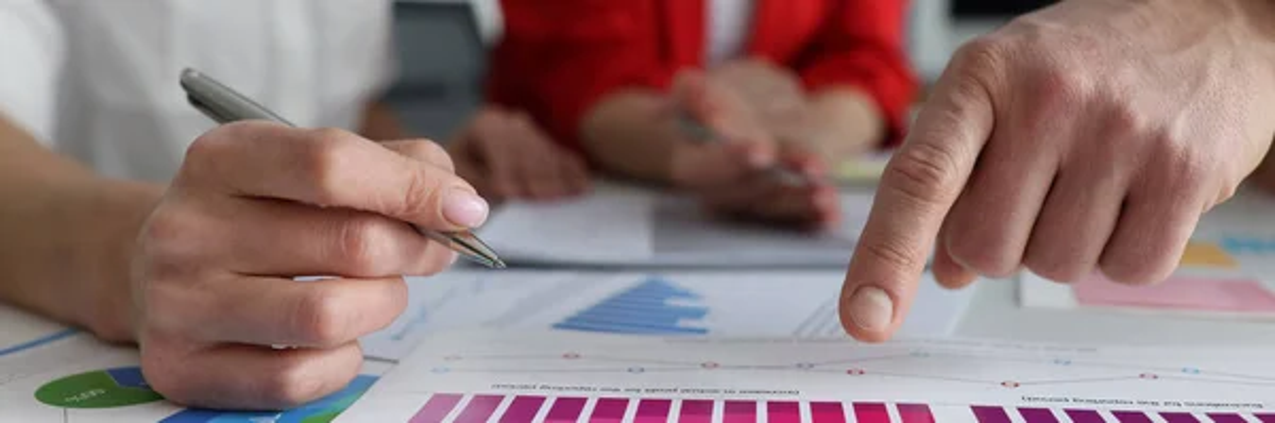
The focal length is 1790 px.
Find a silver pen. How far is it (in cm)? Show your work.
Position in the image: (245, 111)
Edges: (181, 73), (504, 264)
Size in pixels = √((504 − 181)² + (264 − 73)²) = 375 px
Physical size ≈ 11.5 cm
Distance from the camera = focal length × physical size / size in pixels = 1790 × 11.5 / 375 = 54.9 cm
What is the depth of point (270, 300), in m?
0.504
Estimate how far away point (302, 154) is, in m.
0.494
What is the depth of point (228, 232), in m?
0.507
